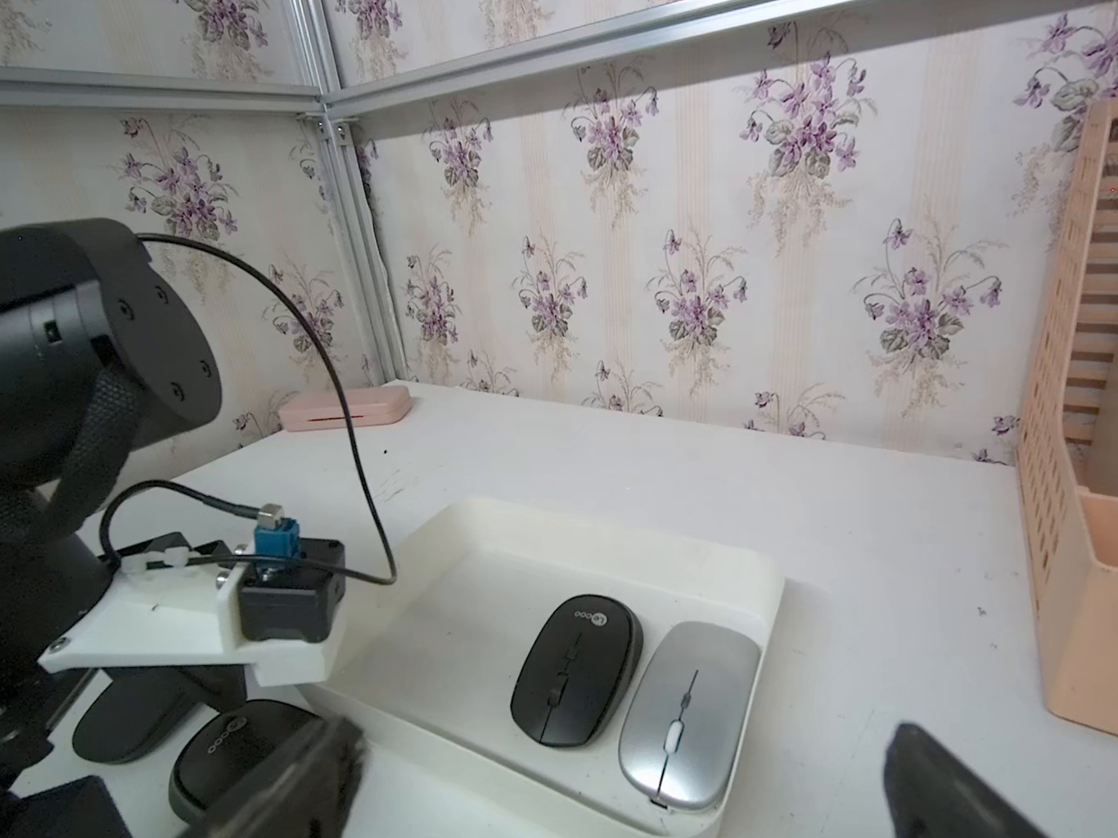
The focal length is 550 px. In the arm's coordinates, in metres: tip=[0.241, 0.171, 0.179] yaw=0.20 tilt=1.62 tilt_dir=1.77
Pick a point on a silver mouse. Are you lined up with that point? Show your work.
Silver mouse: pixel (680, 736)
Where the gripper would land, going straight down: below the image
Gap right in the image: about 0.023 m
Gap up in the image: about 0.129 m
Image right, in the arm's axes = (cos(yaw), sin(yaw)) = (cos(0.20), sin(0.20)) = (0.980, 0.199)
Image up, in the arm's axes = (-sin(yaw), cos(yaw)) = (-0.199, 0.980)
Move = gap right * image right + gap up * image up = 0.023 * (0.980, 0.199) + 0.129 * (-0.199, 0.980) = (-0.003, 0.131) m
Target = tip + move = (0.241, 0.171) + (-0.003, 0.131) = (0.238, 0.302) m
Length of the move = sqrt((-0.003)^2 + 0.131^2) = 0.131 m
Lined up (within 0.02 m)? 0.131 >= 0.02, so no
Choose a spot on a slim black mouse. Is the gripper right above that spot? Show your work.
Slim black mouse: pixel (576, 671)
Where the gripper would land, going straight down: below the image
Gap right in the image: about -0.030 m
Gap up in the image: about 0.168 m
Image right, in the arm's axes = (cos(yaw), sin(yaw)) = (cos(0.20), sin(0.20)) = (0.980, 0.199)
Image up, in the arm's axes = (-sin(yaw), cos(yaw)) = (-0.199, 0.980)
Move = gap right * image right + gap up * image up = -0.030 * (0.980, 0.199) + 0.168 * (-0.199, 0.980) = (-0.063, 0.159) m
Target = tip + move = (0.241, 0.171) + (-0.063, 0.159) = (0.178, 0.330) m
Length of the move = sqrt((-0.063)^2 + 0.159^2) = 0.171 m
Lined up (within 0.02 m)? 0.171 >= 0.02, so no
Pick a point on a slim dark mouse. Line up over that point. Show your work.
Slim dark mouse: pixel (238, 739)
Where the gripper would land, going straight down: below the image
Gap right in the image: about -0.216 m
Gap up in the image: about 0.145 m
Image right, in the arm's axes = (cos(yaw), sin(yaw)) = (cos(0.20), sin(0.20)) = (0.980, 0.199)
Image up, in the arm's axes = (-sin(yaw), cos(yaw)) = (-0.199, 0.980)
Move = gap right * image right + gap up * image up = -0.216 * (0.980, 0.199) + 0.145 * (-0.199, 0.980) = (-0.241, 0.099) m
Target = tip + move = (0.241, 0.171) + (-0.241, 0.099) = (0.000, 0.270) m
Length of the move = sqrt((-0.241)^2 + 0.099^2) = 0.261 m
Lined up before the move (within 0.02 m)? 0.261 >= 0.02, so no
